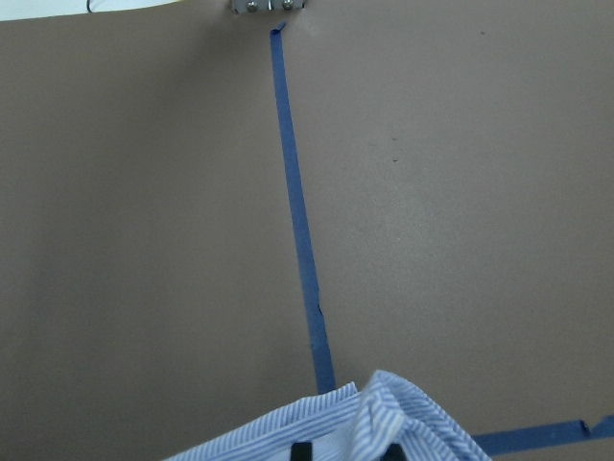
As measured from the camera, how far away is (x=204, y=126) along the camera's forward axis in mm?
336

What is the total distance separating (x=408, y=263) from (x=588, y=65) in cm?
25.6

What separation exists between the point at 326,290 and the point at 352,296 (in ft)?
0.05

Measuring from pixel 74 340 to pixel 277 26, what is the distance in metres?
0.31

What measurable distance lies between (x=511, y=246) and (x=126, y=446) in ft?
0.81

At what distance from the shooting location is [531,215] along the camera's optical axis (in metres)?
0.29

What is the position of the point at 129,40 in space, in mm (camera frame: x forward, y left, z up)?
(393, 159, 167)

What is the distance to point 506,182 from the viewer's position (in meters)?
0.31

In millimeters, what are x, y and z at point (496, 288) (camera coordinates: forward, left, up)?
(264, -112, -35)

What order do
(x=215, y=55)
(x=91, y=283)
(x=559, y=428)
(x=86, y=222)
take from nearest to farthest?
(x=559, y=428), (x=91, y=283), (x=86, y=222), (x=215, y=55)

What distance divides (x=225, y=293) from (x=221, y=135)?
0.13 meters

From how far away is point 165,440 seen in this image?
221mm

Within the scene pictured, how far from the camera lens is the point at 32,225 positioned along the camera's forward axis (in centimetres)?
29.0

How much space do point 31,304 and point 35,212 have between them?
0.224 ft

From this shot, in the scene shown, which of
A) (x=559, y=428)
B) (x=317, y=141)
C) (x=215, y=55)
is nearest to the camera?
(x=559, y=428)

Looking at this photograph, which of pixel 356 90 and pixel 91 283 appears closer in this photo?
pixel 91 283

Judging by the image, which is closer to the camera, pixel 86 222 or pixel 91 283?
pixel 91 283

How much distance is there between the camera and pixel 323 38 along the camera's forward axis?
393 mm

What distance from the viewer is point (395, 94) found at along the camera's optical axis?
1.161 ft

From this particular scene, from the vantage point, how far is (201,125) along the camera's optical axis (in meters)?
0.34

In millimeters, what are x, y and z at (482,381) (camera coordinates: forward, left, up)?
(235, -92, -81)

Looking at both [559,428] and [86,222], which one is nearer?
[559,428]

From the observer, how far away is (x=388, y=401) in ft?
0.60
